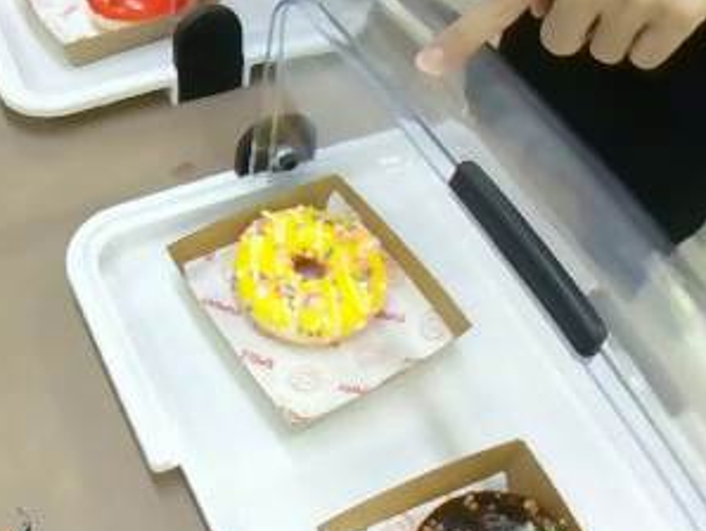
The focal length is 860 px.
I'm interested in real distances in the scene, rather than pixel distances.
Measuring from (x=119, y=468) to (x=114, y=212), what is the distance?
165 millimetres

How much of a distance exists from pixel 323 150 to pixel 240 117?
0.269ft

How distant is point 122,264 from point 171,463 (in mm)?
144

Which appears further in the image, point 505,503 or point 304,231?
point 304,231

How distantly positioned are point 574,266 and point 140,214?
29.7cm

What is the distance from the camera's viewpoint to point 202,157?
0.600 meters

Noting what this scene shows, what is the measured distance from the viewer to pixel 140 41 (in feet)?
2.110

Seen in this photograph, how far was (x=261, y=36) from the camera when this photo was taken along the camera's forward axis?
26.16 inches

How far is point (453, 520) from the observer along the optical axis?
1.398ft

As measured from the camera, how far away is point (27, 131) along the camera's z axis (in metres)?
0.593

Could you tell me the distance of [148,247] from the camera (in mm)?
527

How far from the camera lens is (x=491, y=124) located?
0.382 meters

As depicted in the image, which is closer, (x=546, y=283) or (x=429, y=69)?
(x=546, y=283)

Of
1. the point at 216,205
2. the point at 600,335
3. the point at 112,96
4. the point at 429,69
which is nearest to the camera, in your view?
the point at 600,335

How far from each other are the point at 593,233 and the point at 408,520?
0.188 meters

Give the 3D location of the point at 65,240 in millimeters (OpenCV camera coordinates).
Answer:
(-187, -17, 538)

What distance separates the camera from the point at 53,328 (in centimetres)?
49.5

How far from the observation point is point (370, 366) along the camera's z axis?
1.651 feet

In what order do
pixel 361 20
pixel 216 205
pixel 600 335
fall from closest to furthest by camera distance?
pixel 600 335 < pixel 361 20 < pixel 216 205

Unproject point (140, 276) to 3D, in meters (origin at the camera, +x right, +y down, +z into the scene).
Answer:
(-0.129, 0.006, 0.516)

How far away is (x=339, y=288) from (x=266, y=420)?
0.090 meters

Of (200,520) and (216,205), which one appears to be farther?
(216,205)

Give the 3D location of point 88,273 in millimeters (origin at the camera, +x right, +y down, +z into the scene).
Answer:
(-156, 4, 494)
